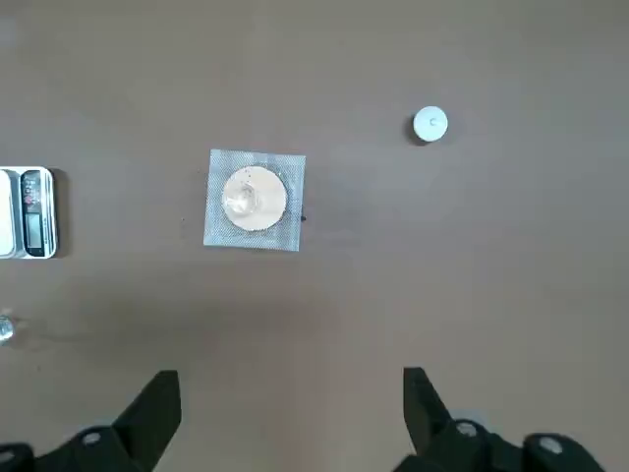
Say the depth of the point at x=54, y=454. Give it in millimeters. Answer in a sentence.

It's roughly 105 mm from the lens.

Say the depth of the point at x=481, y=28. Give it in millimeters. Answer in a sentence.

It's roughly 596 mm from the lens.

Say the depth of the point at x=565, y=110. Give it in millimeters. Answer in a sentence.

It's roughly 603 mm from the lens.

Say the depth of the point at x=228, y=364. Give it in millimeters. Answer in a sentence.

It's roughly 646 mm from the lens.

